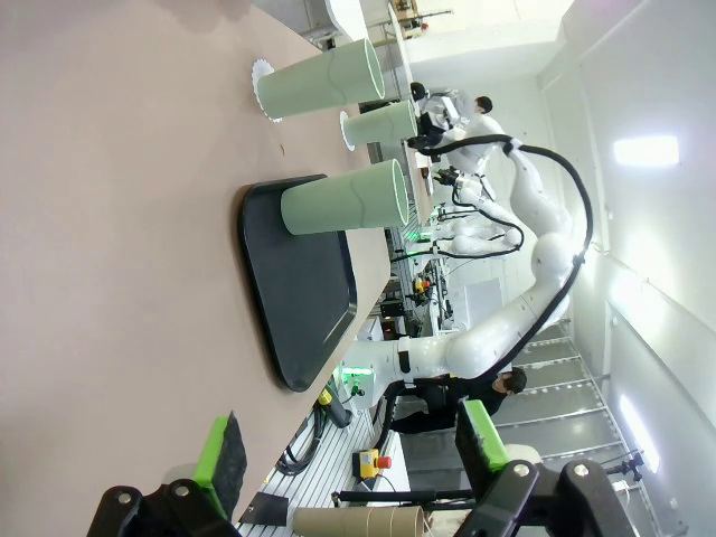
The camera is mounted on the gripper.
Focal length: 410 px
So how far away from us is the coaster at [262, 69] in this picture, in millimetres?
519 millimetres
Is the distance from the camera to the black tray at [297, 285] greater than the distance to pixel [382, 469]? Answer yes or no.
No
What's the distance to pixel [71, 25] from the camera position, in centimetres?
20.8 centimetres
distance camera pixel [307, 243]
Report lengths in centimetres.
60.3 centimetres
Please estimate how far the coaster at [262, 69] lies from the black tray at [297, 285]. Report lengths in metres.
0.313 metres
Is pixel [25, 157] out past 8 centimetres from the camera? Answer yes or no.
Yes
